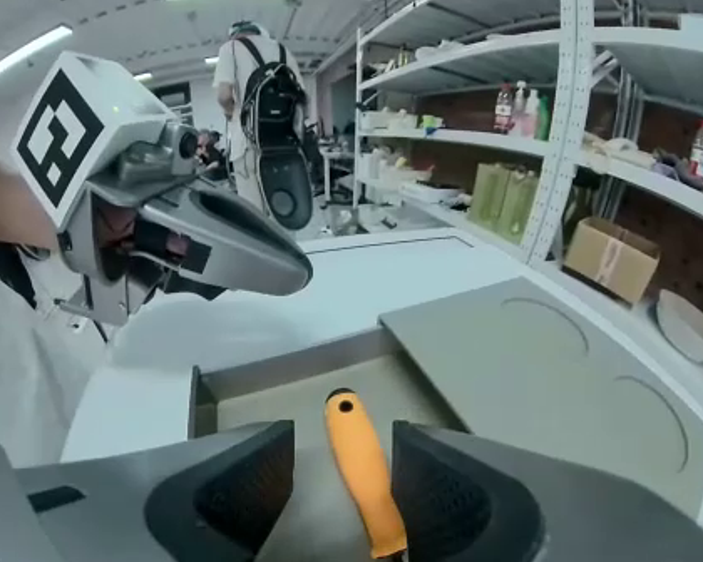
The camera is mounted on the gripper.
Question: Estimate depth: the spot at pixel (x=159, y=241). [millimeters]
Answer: approximately 122 millimeters

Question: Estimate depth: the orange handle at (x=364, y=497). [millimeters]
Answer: approximately 99 millimeters

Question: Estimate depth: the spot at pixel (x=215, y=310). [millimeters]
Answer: approximately 260 millimeters

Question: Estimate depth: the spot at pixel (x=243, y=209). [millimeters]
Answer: approximately 164 millimeters

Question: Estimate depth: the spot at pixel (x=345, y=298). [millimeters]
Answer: approximately 288 millimeters

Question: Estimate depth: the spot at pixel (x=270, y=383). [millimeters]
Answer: approximately 170 millimeters

